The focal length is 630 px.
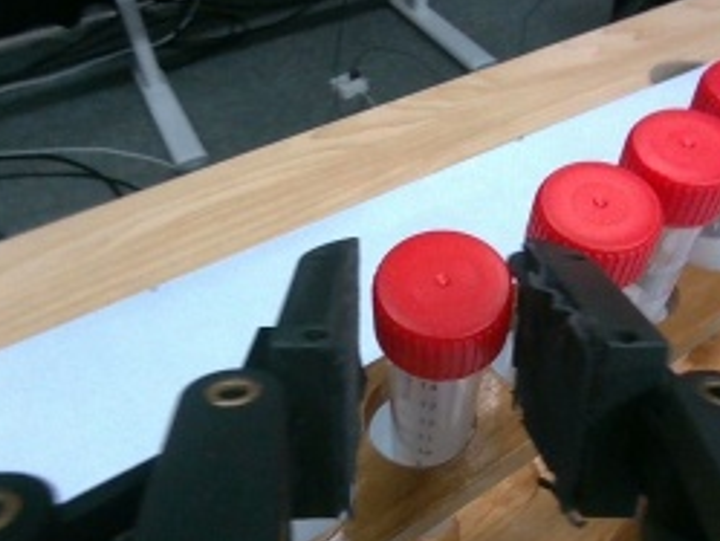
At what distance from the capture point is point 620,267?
0.086m

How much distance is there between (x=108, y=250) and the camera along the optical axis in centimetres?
32.5

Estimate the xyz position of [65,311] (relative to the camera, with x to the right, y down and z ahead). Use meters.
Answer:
(-0.138, 0.019, 0.298)

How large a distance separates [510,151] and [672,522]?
11.03 inches

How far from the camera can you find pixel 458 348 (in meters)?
0.078

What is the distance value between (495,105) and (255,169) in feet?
0.508

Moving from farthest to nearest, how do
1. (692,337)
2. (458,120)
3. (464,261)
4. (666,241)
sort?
(458,120) → (692,337) → (666,241) → (464,261)

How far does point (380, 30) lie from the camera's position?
5.684ft

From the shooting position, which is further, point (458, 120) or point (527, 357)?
point (458, 120)

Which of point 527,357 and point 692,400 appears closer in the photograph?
point 692,400

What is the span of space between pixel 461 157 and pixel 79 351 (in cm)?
22.2

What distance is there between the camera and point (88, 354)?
0.256 metres

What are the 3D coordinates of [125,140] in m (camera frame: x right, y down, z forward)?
(-0.535, -0.298, 1.456)

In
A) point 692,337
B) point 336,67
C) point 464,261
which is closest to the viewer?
point 464,261

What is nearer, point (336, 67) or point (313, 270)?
point (313, 270)

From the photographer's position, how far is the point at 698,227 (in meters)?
0.112

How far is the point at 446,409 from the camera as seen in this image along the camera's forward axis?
9.3 centimetres

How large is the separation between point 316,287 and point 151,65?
157.5 centimetres

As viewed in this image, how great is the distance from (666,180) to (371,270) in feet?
0.579

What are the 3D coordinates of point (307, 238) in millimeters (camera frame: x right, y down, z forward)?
(-24, -15, 292)

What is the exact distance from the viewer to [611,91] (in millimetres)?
396

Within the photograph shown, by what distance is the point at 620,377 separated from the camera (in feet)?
0.224

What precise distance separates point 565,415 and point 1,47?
2.093 m
